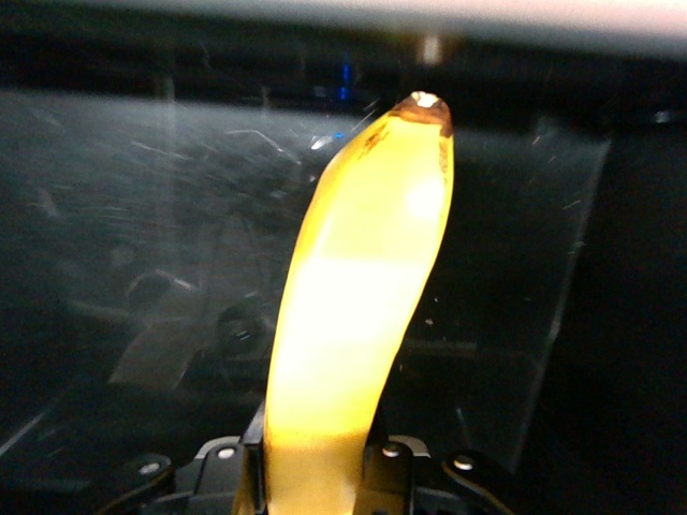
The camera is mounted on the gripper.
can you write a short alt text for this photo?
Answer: yellow banana held upright by a black gripper
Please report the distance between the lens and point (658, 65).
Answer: Depth: 11.3 centimeters.
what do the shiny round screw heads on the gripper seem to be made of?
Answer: metal
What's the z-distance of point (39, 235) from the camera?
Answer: Looks like 18.1 centimeters.
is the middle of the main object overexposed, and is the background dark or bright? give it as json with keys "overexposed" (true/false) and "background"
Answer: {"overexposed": true, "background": "dark"}
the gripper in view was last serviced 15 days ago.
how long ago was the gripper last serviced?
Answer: 15 days ago
